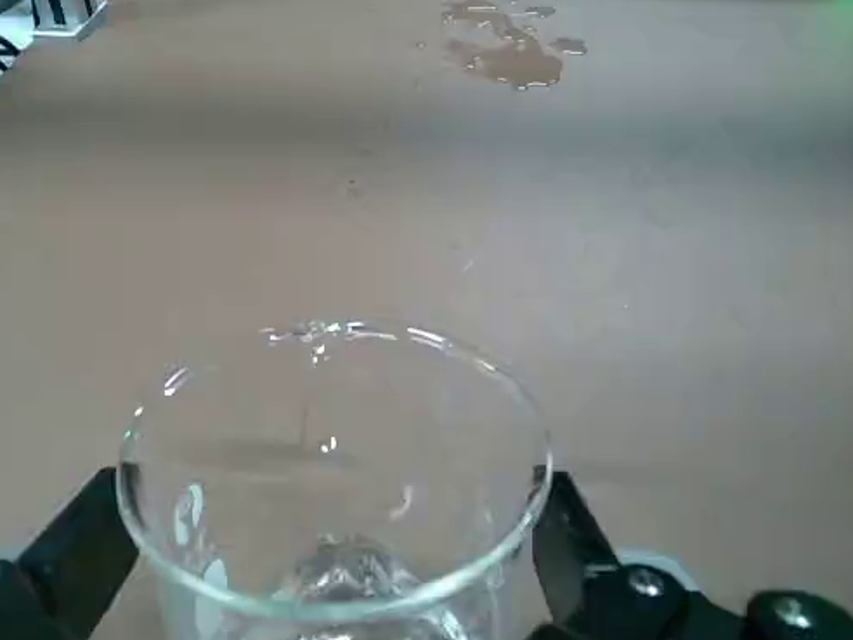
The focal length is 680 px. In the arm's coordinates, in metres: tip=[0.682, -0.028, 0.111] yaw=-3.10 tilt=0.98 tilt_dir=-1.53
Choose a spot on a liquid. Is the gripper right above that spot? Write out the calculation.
Liquid: pixel (356, 569)
Going straight down, the gripper lands at: (349, 572)
Offset right in the image ≈ 0.001 m
Offset up in the image ≈ 0.001 m
Image right, in the arm's axes = (cos(yaw), sin(yaw)) = (cos(-3.10), sin(-3.10)) = (-0.999, -0.042)
Image up, in the arm's axes = (-sin(yaw), cos(yaw)) = (0.042, -0.999)
Move = offset right × image right + offset up × image up = 0.001 × (-0.999, -0.042) + 0.001 × (0.042, -0.999) = (-0.001, -0.001) m
New position = tip + move = (0.682, -0.028) + (-0.001, -0.001) = (0.681, -0.029) m
Distance to move = √((-0.001)² + (-0.001)²) = 0.001 m
Lined up (within 0.02 m)? 0.001 < 0.02, so yes
